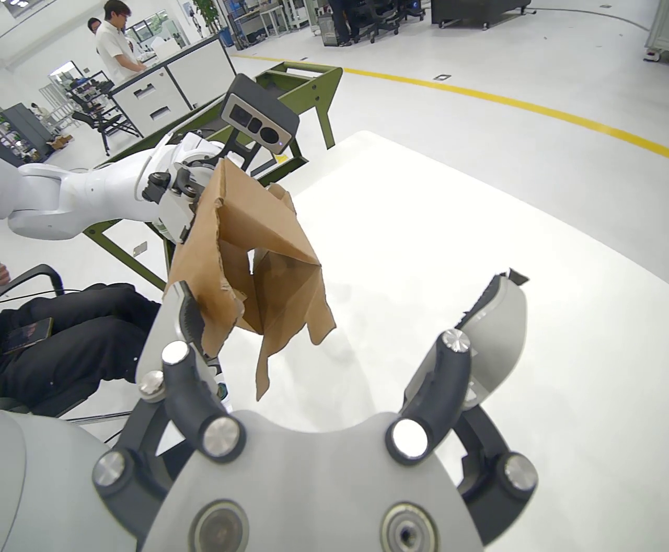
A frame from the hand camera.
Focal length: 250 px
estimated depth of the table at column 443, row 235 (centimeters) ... 43.6
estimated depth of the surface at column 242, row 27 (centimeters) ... 462.5
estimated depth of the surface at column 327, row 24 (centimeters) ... 336.2
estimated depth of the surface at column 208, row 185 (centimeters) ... 17.3
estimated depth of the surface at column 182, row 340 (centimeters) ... 8.6
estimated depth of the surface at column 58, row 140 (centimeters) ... 367.9
